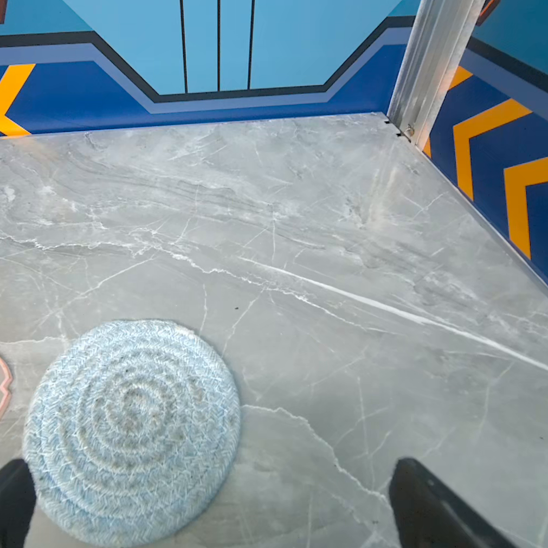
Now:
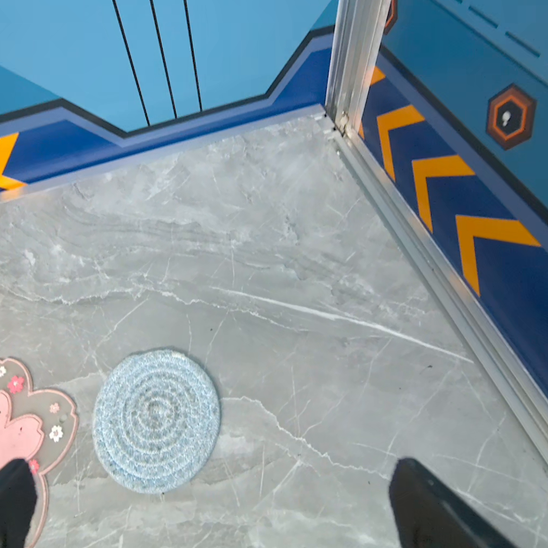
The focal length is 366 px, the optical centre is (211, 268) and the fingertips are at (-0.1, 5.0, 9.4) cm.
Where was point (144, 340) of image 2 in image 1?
[137, 307]
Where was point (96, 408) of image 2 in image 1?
[42, 385]
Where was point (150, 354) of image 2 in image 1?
[142, 323]
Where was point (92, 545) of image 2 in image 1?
out of view
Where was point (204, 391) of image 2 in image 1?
[218, 386]
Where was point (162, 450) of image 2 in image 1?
[135, 469]
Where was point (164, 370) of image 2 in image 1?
[160, 348]
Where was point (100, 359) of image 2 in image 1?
[66, 321]
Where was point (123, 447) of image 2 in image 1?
[70, 454]
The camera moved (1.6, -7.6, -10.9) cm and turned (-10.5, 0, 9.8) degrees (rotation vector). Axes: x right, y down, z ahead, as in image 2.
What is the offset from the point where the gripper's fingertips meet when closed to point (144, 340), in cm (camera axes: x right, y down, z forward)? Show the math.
Same point in image 1: (137, 307)
Lens distortion: small
Without the rotation = (137, 307) rotated by (10.5, 0, -9.8) degrees = (139, 252)
Parallax in y = 252 - 340 = -88 px
Pixels from centre = 252 - 268 = -16 px
Depth = (focal length * move down - pixels from centre * move ahead) / parallax = (366 * (-7.6) - (-16) * (-10.9)) / (-88) = (-2781.6 - 174.4) / (-88) = -2956 / (-88) = 33.6 cm
Right of the camera ~ -6.1 cm
Down from the camera ~ 6.2 cm
Offset = (right, down, depth) - fingertips = (-6.1, 6.2, 33.6) - (-0.1, 5.0, 9.4) = (-6.0, 1.2, 24.2) cm
Would closing now pinch that exact spot? no
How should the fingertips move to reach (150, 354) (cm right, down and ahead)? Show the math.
Same point in image 1: (142, 323)
Lens distortion: small
Without the rotation = (142, 323) rotated by (10.5, 0, -9.8) degrees = (147, 267)
Parallax in y = 267 - 354 = -87 px
Pixels from centre = 267 - 268 = -1 px
Depth = (focal length * move down - pixels from centre * move ahead) / parallax = (366 * (-7.6) - (-1) * (-10.9)) / (-87) = (-2781.6 - 10.9) / (-87) = -2792.5 / (-87) = 32.1 cm
Right of the camera ~ -5.3 cm
Down from the camera ~ 7.0 cm
Offset = (right, down, depth) - fingertips = (-5.3, 7.0, 32.1) - (-0.1, 5.0, 9.4) = (-5.2, 2.0, 22.7) cm
Would closing now pinch that exact spot? no
